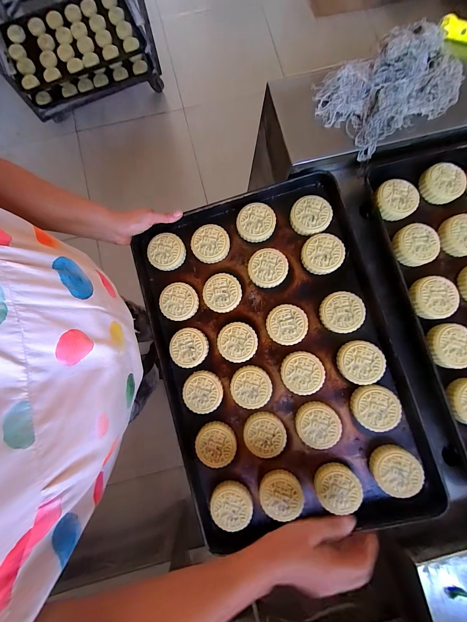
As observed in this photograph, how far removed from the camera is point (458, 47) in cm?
50.7

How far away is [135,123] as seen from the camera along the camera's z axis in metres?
1.419

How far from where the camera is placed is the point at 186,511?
1152mm

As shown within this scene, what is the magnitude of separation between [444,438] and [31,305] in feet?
2.118

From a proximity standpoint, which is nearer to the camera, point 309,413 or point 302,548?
point 302,548

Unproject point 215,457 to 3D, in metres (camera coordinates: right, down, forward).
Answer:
(-0.033, 0.252, 0.475)

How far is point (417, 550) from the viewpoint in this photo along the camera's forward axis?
0.436m

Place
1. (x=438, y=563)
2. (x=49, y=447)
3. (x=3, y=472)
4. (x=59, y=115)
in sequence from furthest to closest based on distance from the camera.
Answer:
(x=59, y=115)
(x=438, y=563)
(x=49, y=447)
(x=3, y=472)

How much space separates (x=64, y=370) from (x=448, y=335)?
0.549 m

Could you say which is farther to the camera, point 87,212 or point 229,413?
point 229,413

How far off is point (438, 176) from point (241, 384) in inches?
20.05

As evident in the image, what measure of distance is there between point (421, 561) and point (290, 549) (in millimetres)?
226

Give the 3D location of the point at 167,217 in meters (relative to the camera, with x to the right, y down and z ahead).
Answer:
(-0.122, -0.173, 0.477)

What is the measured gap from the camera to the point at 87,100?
1.262m

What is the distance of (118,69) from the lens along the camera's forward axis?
45.43 inches

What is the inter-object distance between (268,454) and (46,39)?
1832mm

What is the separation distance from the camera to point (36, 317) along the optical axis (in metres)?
0.219

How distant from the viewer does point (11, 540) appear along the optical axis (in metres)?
0.177

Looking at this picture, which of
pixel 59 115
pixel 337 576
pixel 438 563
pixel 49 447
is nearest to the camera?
pixel 49 447

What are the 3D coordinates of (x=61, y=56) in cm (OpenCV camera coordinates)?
(-77.5, -114.2, 111.0)

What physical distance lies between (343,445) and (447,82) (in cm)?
63.8

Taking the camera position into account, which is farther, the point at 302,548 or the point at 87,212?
the point at 87,212

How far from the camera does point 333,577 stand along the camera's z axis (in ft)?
1.133
